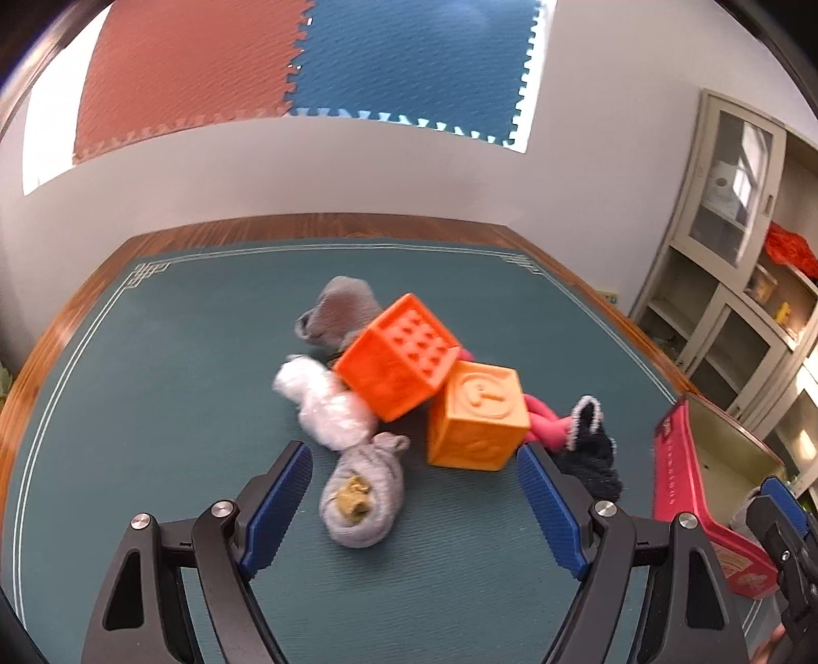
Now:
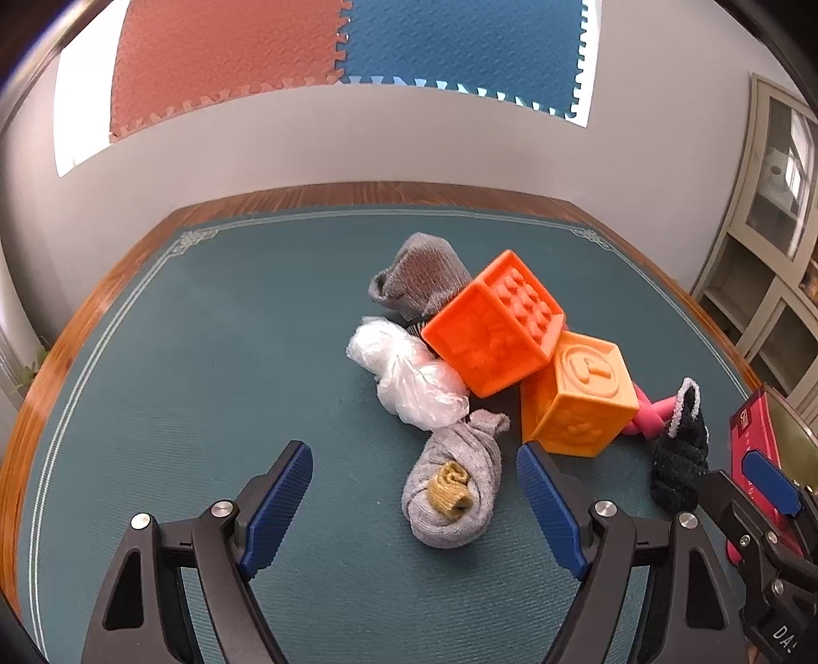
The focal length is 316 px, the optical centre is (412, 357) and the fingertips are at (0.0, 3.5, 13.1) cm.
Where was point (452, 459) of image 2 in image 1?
[356, 473]
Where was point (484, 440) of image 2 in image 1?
[385, 457]
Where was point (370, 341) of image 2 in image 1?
[291, 377]
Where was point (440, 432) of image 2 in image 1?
[347, 452]
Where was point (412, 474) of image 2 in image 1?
[326, 486]
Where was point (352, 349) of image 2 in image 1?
[276, 383]
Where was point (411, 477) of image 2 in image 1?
[326, 489]
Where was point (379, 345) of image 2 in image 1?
[298, 380]
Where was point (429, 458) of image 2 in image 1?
[339, 473]
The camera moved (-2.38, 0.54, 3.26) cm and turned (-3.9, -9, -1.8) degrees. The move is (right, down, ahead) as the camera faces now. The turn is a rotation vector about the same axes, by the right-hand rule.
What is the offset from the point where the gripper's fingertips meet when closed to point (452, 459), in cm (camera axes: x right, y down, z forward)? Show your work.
Same point in image 1: (356, 473)
Lens distortion: too large to triangulate
Estimated depth ~ 13.4 cm
Right of the camera ~ 1.8 cm
Down from the camera ~ 4.5 cm
Offset = (right, down, depth) - fingertips = (1.8, 4.5, 13.4) - (0.0, 3.5, 13.1) = (1.8, 1.0, 0.3) cm
Between the fingers? maybe
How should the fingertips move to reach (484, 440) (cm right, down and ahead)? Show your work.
Same point in image 1: (385, 457)
Lens distortion: too large to triangulate
Estimated depth ~ 14.2 cm
Right of the camera ~ 3.4 cm
Down from the camera ~ 3.9 cm
Offset = (right, down, depth) - fingertips = (3.4, 3.9, 14.2) - (0.0, 3.5, 13.1) = (3.4, 0.4, 1.1) cm
Between the fingers? maybe
